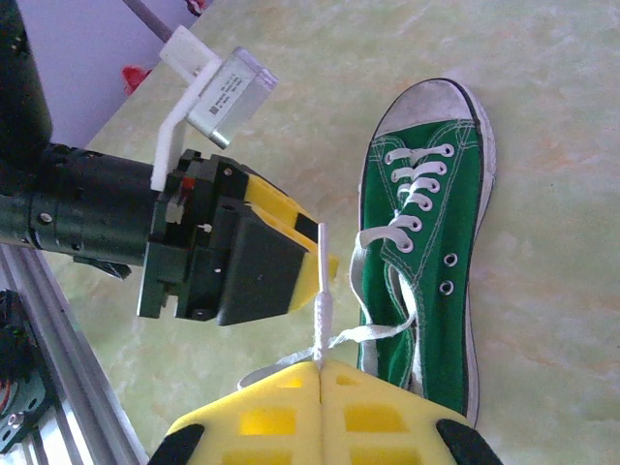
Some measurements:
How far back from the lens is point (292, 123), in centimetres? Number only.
38.9
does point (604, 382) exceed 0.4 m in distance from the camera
no
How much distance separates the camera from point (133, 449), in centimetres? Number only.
29.4
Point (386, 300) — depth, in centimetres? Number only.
22.8
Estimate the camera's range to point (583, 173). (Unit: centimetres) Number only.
24.0
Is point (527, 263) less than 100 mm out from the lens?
no
